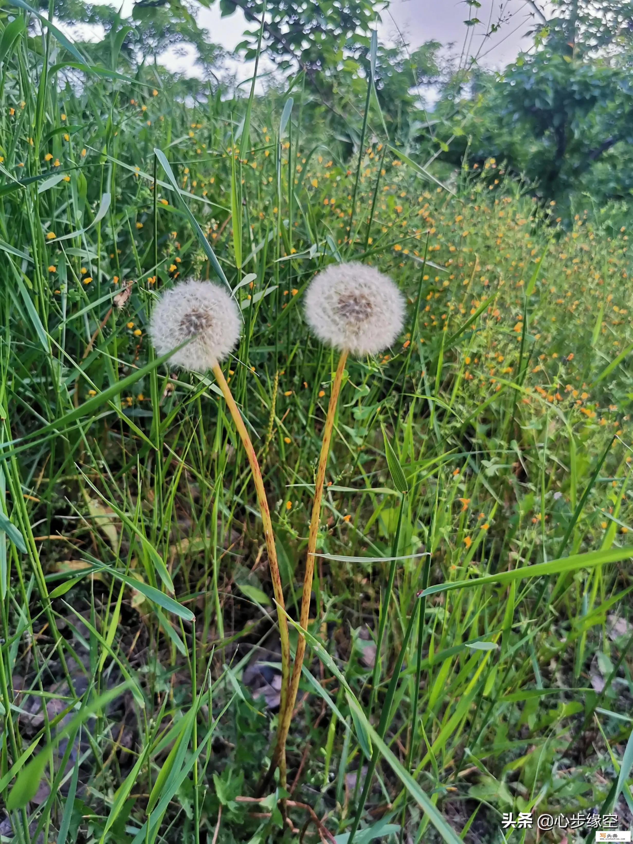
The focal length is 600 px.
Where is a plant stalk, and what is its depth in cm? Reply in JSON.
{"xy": [310, 564], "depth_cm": 28.6}
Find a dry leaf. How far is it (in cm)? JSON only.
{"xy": [105, 520], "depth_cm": 44.5}
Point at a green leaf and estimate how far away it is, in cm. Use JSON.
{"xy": [192, 218], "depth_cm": 26.7}
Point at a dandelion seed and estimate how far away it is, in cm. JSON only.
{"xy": [354, 308], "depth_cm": 28.2}
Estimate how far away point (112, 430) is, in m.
0.498
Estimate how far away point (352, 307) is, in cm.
28.2
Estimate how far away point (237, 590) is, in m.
0.444
